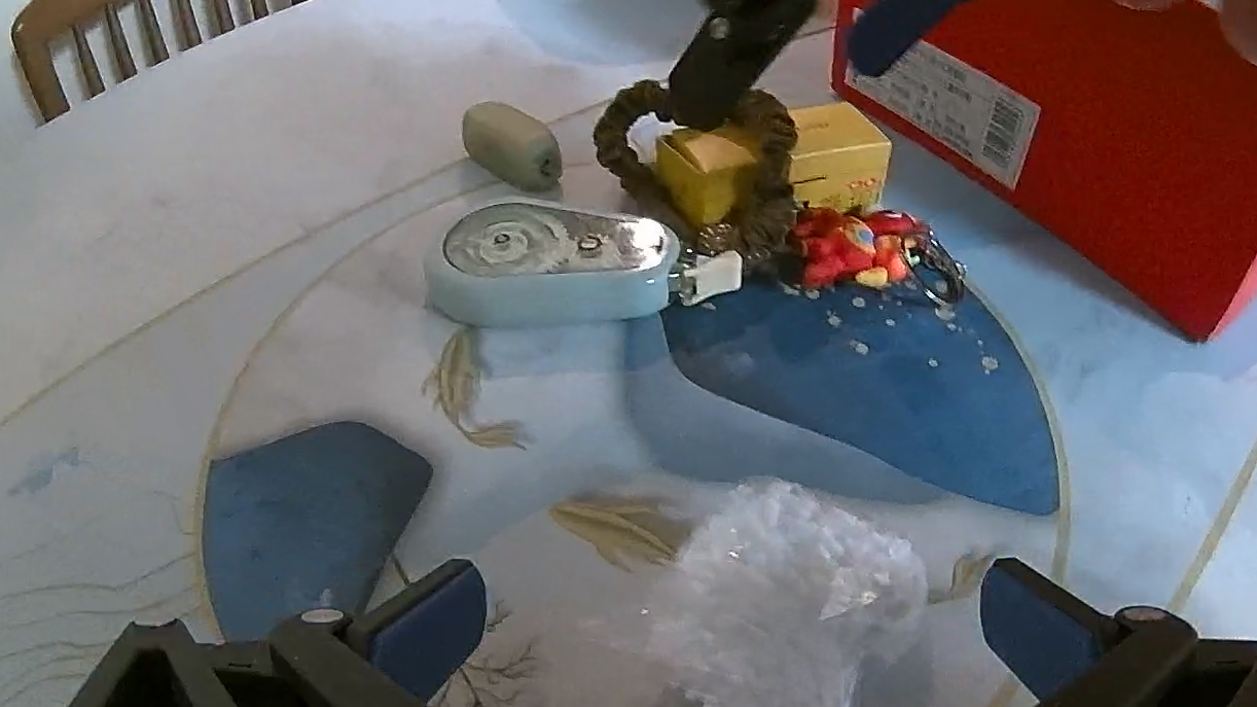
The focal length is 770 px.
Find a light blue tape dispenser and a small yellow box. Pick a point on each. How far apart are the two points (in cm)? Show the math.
Light blue tape dispenser: at (548, 263), depth ≈ 21.6 cm
Small yellow box: at (831, 161), depth ≈ 24.5 cm
Offset across the image ≈ 9.4 cm
Depth offset = 24.5 − 21.6 = 2.9 cm
Distance = √(offset across the image² + depth offset²) = √(9.4² + 2.9²) = 9.8 cm
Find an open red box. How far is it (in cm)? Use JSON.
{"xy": [1104, 130], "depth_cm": 23.2}
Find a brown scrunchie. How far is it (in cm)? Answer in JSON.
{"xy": [615, 140], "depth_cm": 24.7}
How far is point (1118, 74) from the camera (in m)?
0.22
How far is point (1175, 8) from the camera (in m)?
0.19
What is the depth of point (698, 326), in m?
0.23
